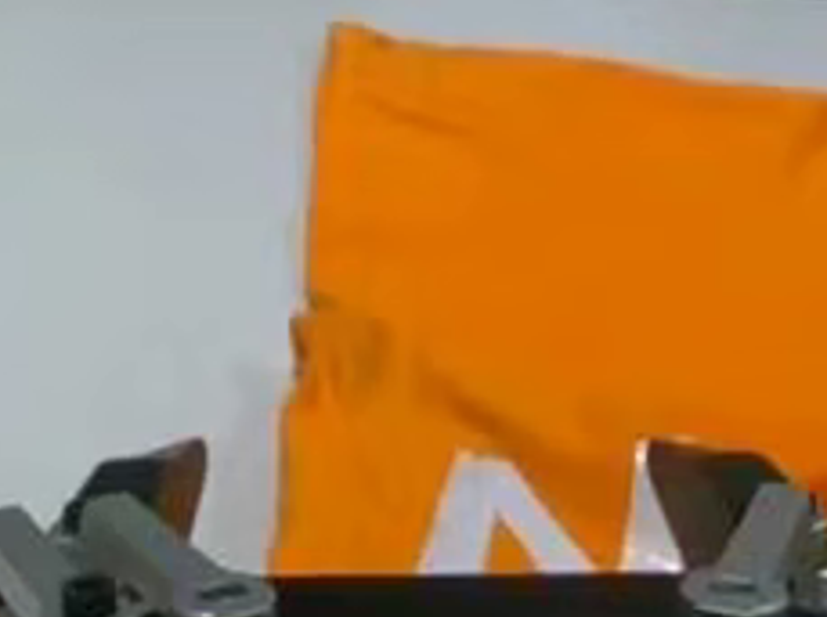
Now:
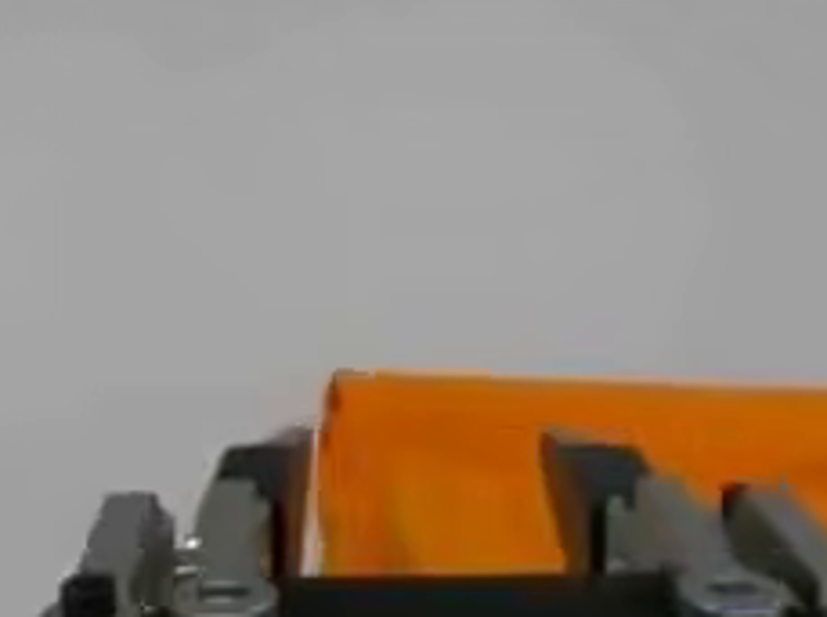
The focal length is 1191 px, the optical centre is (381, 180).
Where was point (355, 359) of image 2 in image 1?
hidden
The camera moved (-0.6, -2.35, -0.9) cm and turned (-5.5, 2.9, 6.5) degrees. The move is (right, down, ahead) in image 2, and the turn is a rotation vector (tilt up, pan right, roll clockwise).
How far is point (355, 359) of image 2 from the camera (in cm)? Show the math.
Same point in image 1: hidden, so can't triangulate
Depth by eye ~ 34.3 cm
